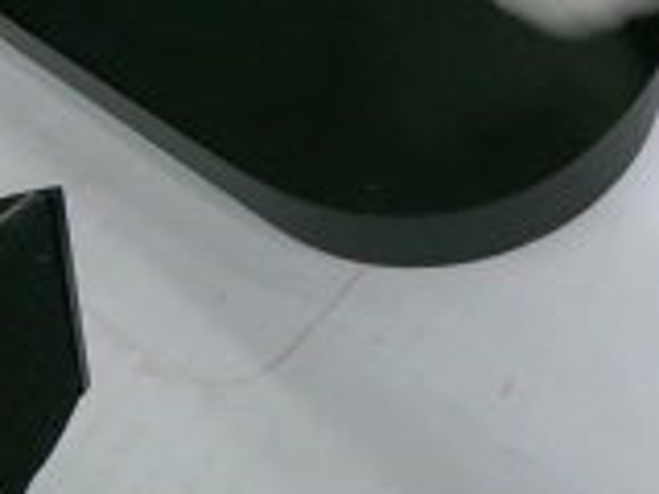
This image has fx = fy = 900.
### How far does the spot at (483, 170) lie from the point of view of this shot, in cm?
27cm

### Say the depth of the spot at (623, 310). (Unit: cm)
24cm

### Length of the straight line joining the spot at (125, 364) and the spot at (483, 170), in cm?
12cm

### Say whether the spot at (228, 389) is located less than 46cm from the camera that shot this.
yes

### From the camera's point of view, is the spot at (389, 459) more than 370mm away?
no

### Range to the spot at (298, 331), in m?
0.26m

